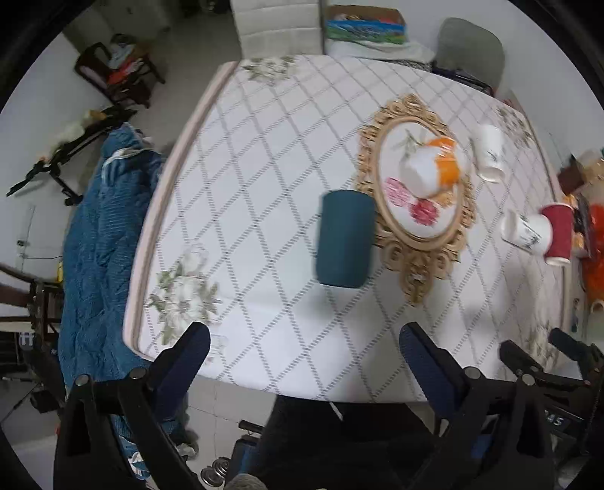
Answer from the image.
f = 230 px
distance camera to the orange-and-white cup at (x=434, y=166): 25.0 centimeters
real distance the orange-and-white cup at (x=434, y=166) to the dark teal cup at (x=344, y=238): 16.1 centimeters
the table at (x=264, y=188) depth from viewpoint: 33.2 centimeters
